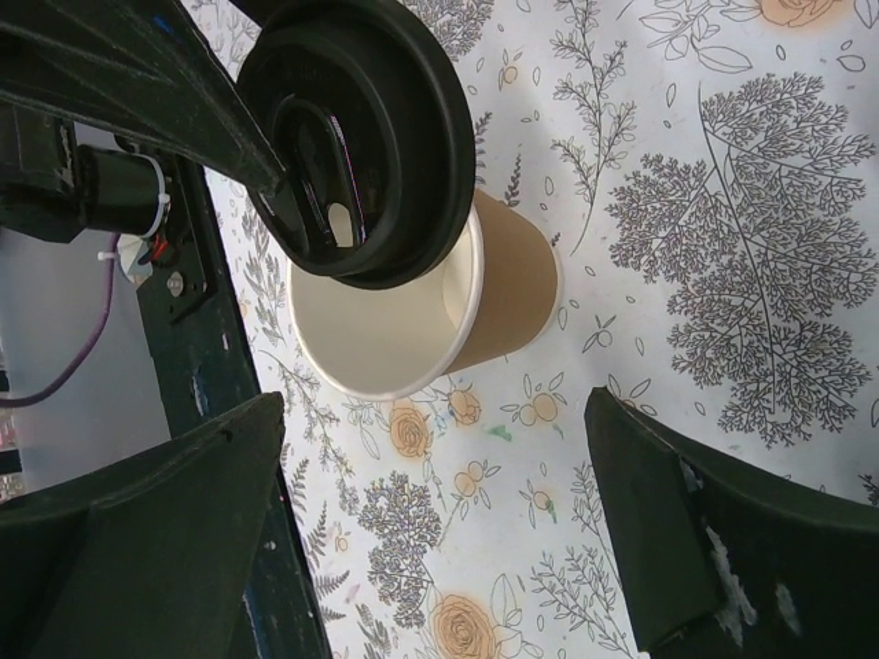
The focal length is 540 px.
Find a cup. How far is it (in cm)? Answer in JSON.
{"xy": [379, 343], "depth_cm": 22.0}
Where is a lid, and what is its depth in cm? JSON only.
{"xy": [349, 85], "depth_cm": 13.8}
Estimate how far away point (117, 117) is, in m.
0.143
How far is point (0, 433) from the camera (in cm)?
71.5
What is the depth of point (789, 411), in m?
0.190
